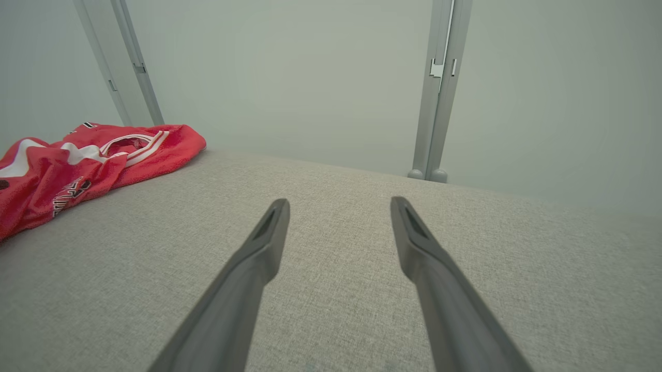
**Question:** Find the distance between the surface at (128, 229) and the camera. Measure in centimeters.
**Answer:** That's 26.4 centimeters.

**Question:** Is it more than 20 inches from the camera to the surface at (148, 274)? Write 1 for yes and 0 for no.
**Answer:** 0

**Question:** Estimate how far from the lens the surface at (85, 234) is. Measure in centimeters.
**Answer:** Close to 26.1 centimeters.

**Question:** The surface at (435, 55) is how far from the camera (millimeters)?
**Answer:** Roughly 515 millimeters.

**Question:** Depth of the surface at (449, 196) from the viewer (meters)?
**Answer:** It's 0.313 meters away.

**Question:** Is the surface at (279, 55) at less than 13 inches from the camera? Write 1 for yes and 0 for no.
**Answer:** 0

